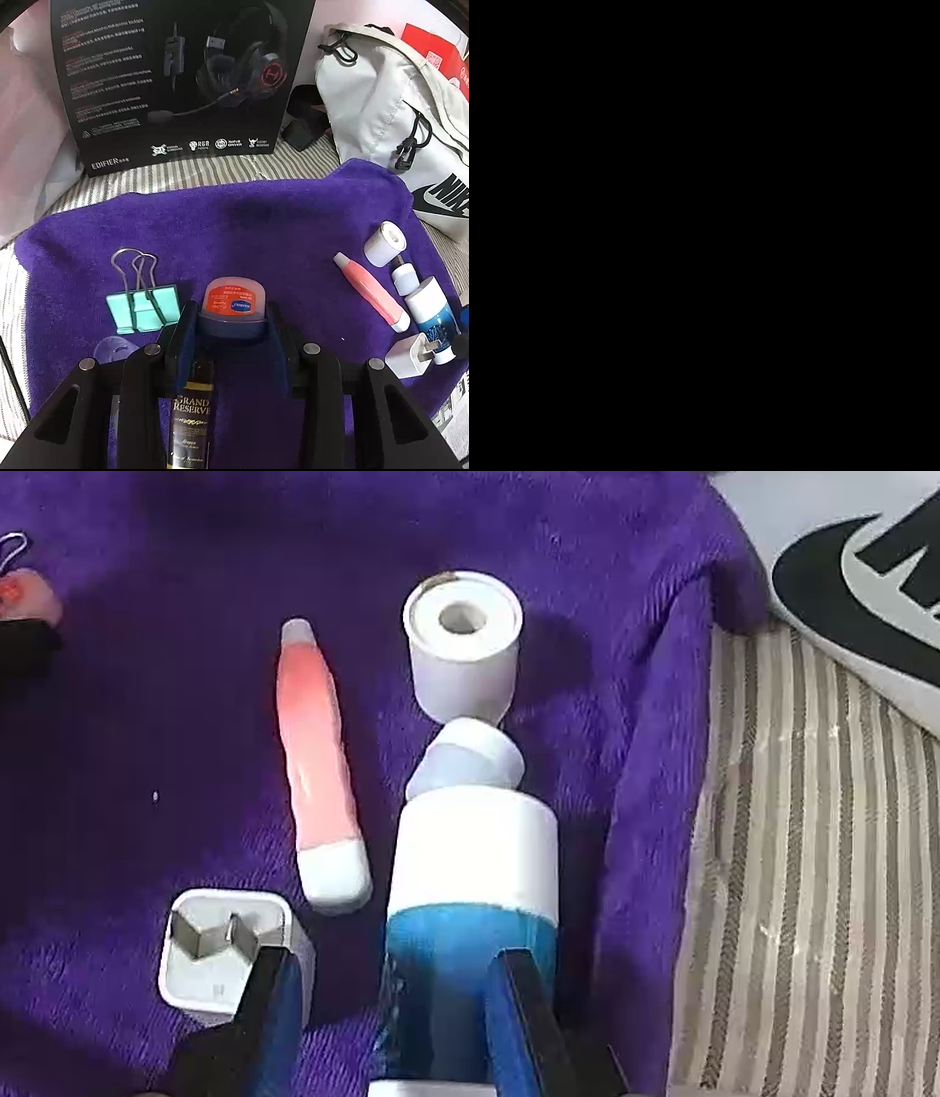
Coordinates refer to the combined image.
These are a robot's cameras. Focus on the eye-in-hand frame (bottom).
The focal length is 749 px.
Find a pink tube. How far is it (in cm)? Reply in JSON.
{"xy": [326, 766], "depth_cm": 18.6}
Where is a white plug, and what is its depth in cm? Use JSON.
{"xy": [228, 954], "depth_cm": 14.8}
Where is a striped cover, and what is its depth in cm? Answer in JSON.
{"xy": [867, 929], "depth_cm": 16.6}
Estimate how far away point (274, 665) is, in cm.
21.9
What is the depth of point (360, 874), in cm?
17.1
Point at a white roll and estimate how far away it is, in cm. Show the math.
Location: (465, 638)
Opposite edges: (409, 648), (519, 645)
Apparent size = √((519 − 409)² + (648 − 645)²) = 110 px
Physical size ≈ 2.7 cm
Distance from the camera = focal length × physical size ÷ apparent size = 749 × 2.7 ÷ 110 = 18.4 cm
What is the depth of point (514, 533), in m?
0.213
